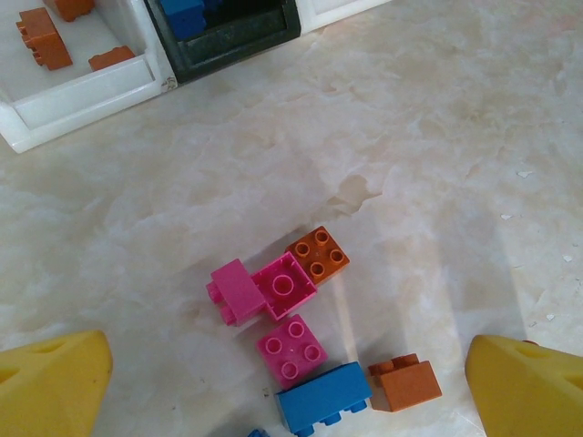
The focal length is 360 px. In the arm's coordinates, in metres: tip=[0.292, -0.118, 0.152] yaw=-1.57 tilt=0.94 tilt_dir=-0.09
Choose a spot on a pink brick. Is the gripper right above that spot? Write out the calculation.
Pink brick: at (292, 352)
Where the gripper would land: (257, 383)
Error right in the image ≈ 0.019 m
Error up in the image ≈ 0.016 m
Image right, in the arm's axes = (cos(yaw), sin(yaw)) = (cos(-1.57), sin(-1.57)) = (0.001, -1.000)
Image up, in the arm's axes = (-sin(yaw), cos(yaw)) = (1.000, 0.001)
Move = error right × image right + error up × image up = 0.019 × (0.001, -1.000) + 0.016 × (1.000, 0.001) = (0.016, -0.019) m
New position = tip + move = (0.292, -0.118) + (0.016, -0.019) = (0.308, -0.137) m
Length of the move = √(0.016² + (-0.019)²) = 0.025 m
Lined up (within 0.02 m)? 0.025 ≥ 0.02, so no
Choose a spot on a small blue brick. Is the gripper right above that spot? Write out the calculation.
Small blue brick: at (339, 391)
Where the gripper would land: (257, 383)
Error right in the image ≈ 0.042 m
Error up in the image ≈ -0.004 m
Image right, in the arm's axes = (cos(yaw), sin(yaw)) = (cos(-1.57), sin(-1.57)) = (0.001, -1.000)
Image up, in the arm's axes = (-sin(yaw), cos(yaw)) = (1.000, 0.001)
Move = error right × image right + error up × image up = 0.042 × (0.001, -1.000) + (-0.004) × (1.000, 0.001) = (-0.004, -0.042) m
New position = tip + move = (0.292, -0.118) + (-0.004, -0.042) = (0.288, -0.160) m
Length of the move = √((-0.004)² + (-0.042)²) = 0.042 m
Lined up (within 0.02 m)? 0.042 ≥ 0.02, so no
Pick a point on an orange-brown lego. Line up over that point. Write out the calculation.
Orange-brown lego: at (41, 36)
Where the gripper would land: (257, 383)
Error right in the image ≈ -0.178 m
Error up in the image ≈ 0.236 m
Image right, in the arm's axes = (cos(yaw), sin(yaw)) = (cos(-1.57), sin(-1.57)) = (0.001, -1.000)
Image up, in the arm's axes = (-sin(yaw), cos(yaw)) = (1.000, 0.001)
Move = error right × image right + error up × image up = -0.178 × (0.001, -1.000) + 0.236 × (1.000, 0.001) = (0.236, 0.178) m
New position = tip + move = (0.292, -0.118) + (0.236, 0.178) = (0.528, 0.060) m
Length of the move = √(0.236² + 0.178²) = 0.296 m
Lined up before moving (within 0.02 m)? 0.296 ≥ 0.02, so no
